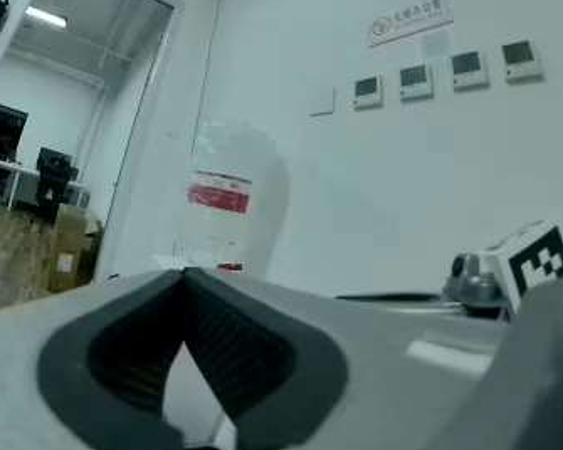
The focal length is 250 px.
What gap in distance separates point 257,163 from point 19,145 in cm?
470.7

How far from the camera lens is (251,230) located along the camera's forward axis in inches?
31.64

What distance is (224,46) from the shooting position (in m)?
1.211

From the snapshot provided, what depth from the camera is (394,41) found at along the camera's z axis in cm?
64.4

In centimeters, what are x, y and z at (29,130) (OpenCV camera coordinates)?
(-418.1, -138.0, 266.1)

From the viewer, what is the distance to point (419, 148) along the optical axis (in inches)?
24.39

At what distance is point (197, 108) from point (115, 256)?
1011mm

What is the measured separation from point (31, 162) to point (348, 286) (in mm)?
4935

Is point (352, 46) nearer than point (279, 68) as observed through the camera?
Yes

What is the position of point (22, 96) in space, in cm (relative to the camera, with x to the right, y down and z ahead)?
(-426.8, -196.2, 238.8)

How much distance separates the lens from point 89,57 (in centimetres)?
275.3

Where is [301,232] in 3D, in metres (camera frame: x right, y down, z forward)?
(0.060, 0.023, 0.810)

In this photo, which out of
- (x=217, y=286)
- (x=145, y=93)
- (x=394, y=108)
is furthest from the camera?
(x=145, y=93)

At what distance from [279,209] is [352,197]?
0.801 feet

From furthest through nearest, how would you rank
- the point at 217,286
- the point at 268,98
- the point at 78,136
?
the point at 78,136 > the point at 268,98 > the point at 217,286

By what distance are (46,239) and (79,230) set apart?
5.080 ft

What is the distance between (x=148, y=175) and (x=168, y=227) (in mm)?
340

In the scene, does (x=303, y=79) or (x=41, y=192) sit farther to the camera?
(x=41, y=192)

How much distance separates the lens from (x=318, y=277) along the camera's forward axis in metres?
0.760

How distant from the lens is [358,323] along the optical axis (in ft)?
0.266

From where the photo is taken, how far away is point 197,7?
1293 mm

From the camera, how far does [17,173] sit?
8.221ft

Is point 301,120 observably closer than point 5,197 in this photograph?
Yes
